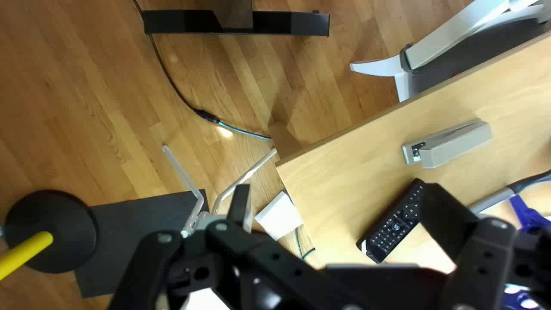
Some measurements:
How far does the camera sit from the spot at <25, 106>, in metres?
The camera is 1.137 metres from the spot at <25, 106>.

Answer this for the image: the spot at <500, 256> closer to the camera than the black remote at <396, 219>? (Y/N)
Y

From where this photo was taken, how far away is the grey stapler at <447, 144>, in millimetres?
Roughly 482 millimetres.

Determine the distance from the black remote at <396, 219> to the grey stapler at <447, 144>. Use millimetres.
Around 146 millimetres, point to point.

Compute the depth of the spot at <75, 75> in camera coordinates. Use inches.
Roughly 44.3 inches from the viewpoint.

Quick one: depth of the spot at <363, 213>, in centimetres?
It's roughly 54.8 centimetres from the lens.

